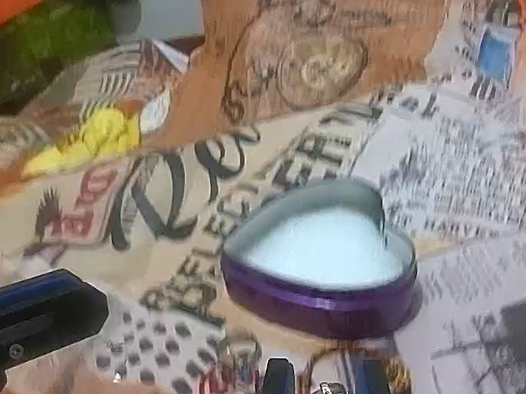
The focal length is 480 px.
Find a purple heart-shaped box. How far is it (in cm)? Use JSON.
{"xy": [313, 234], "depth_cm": 27.0}
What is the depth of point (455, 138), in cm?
34.8
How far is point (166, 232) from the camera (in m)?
0.347
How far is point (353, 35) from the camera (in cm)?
60.6
